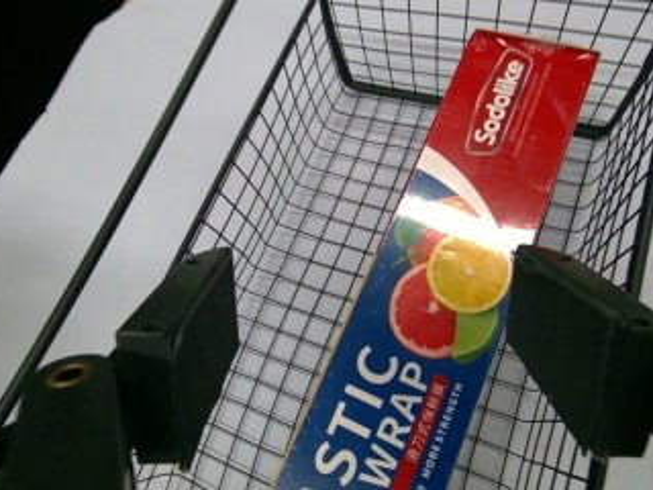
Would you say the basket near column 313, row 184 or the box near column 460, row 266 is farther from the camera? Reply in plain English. Looks like the basket.
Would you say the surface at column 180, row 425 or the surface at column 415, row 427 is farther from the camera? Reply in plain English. Looks like the surface at column 415, row 427.
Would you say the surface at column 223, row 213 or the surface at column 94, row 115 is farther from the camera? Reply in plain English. Looks like the surface at column 94, row 115.
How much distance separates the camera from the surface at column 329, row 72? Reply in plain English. It's 27.7 cm away.
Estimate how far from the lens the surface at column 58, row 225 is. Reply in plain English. Maybe 28.4 cm.
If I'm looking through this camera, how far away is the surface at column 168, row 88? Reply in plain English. About 30.4 cm.
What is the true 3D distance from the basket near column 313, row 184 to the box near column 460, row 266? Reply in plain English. Just about 11.6 cm.
